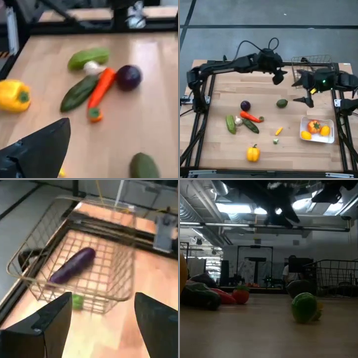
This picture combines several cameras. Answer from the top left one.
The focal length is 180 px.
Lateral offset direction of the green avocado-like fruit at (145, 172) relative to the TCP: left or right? Right
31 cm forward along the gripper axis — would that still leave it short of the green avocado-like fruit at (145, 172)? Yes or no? No
